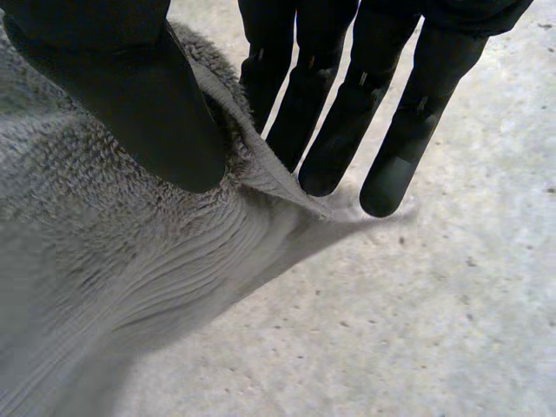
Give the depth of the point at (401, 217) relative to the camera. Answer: 48.7 centimetres
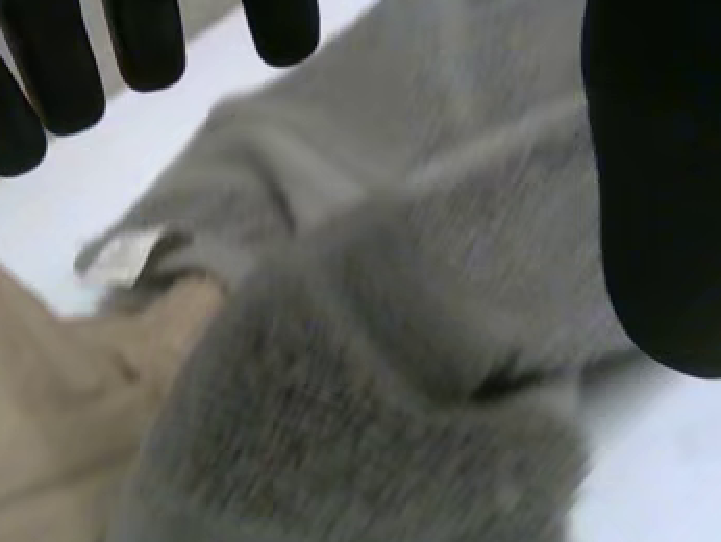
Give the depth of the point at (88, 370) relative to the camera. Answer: 29.1 centimetres
